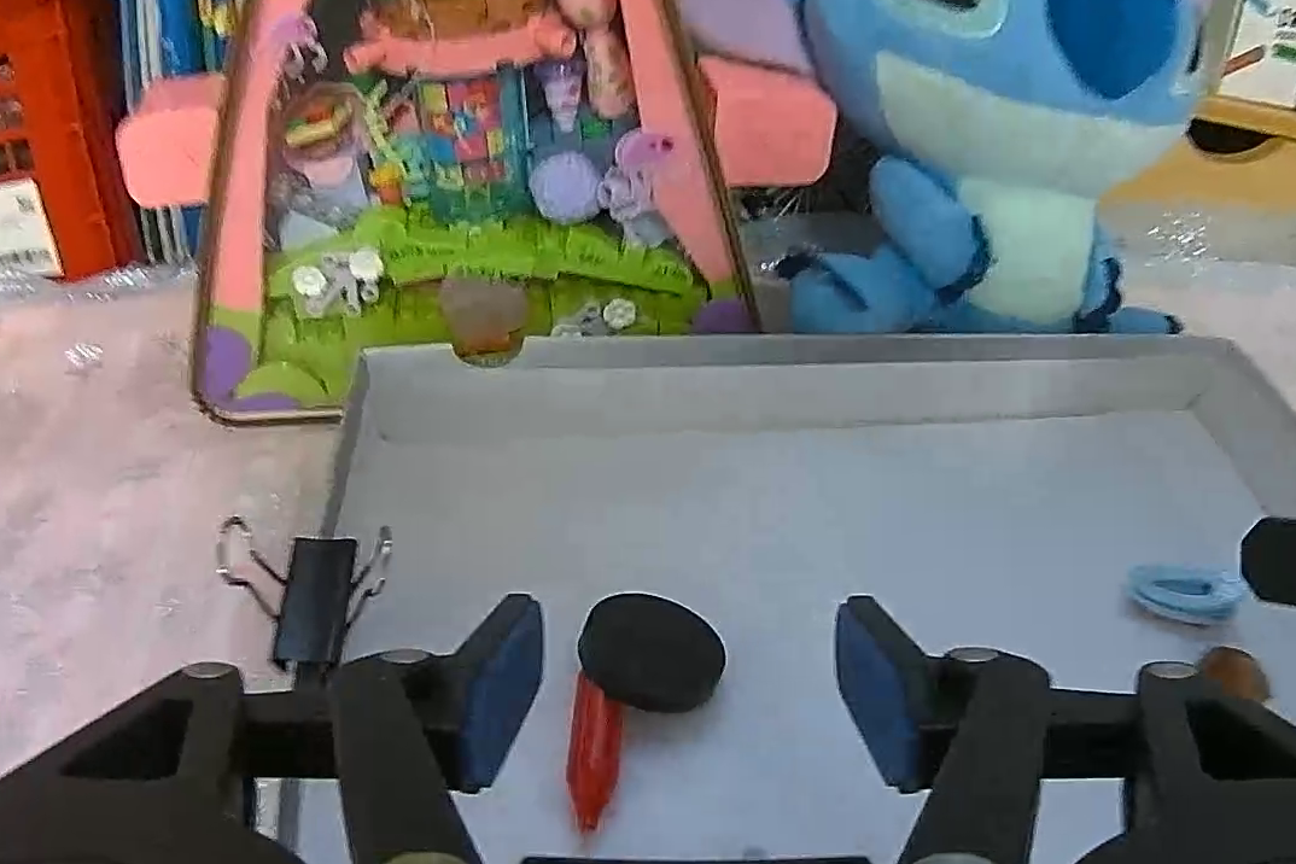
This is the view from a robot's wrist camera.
Poking the grey tray at pixel x=986, y=489 so it moves toward the image's vertical centre line: left or right side? Answer in JSON.
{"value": "right"}
Would pulling the grey tray at pixel x=986, y=489 to the left bring it closer to the centre of the photo? Answer in JSON.
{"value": "yes"}
